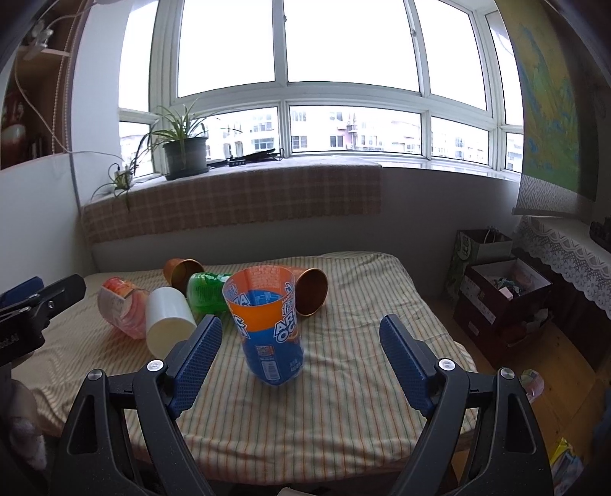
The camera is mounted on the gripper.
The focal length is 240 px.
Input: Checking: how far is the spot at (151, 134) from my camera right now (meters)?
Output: 0.507 m
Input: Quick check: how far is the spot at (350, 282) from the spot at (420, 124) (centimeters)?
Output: 134.8 cm
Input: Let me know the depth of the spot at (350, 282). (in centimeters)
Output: 40.3 cm
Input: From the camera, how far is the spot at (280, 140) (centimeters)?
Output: 118.3 cm
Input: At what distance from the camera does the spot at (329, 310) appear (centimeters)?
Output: 34.3 cm
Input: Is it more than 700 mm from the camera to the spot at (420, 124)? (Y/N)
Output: Y
